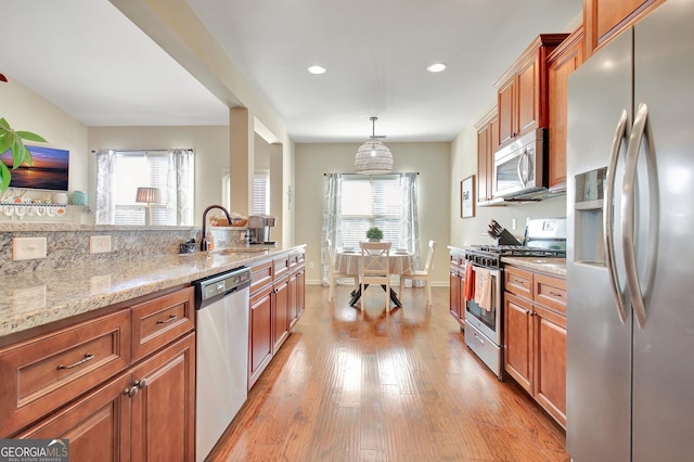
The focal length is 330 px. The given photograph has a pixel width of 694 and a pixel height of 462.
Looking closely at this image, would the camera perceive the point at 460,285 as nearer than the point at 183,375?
No

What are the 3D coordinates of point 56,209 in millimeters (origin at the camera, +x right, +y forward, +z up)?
(-4210, 4777, 307)

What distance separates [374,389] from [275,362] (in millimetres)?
880

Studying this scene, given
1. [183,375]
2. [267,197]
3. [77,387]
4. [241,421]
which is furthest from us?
[267,197]

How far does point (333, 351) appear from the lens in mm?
2898

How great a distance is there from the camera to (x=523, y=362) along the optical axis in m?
2.05

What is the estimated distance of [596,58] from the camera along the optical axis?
1.28 meters

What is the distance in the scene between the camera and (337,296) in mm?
5199

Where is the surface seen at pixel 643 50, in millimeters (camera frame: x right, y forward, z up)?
(946, 1050, 576)

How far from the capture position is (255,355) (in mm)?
2123

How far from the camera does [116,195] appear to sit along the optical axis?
18.0 feet

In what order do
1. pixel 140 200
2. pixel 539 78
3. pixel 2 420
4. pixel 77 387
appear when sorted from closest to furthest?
pixel 2 420 → pixel 77 387 → pixel 539 78 → pixel 140 200

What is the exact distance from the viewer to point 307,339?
321 cm

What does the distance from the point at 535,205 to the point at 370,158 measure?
196 centimetres

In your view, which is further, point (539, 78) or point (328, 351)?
point (328, 351)

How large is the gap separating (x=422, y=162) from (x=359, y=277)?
9.18 ft

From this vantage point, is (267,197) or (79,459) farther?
(267,197)

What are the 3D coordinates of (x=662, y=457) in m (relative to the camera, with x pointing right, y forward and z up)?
(0.92, 0.96, -0.66)

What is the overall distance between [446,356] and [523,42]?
280cm

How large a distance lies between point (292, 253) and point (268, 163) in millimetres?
3215

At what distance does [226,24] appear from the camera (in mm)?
2602

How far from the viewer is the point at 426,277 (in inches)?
180

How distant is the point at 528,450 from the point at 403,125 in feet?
14.5
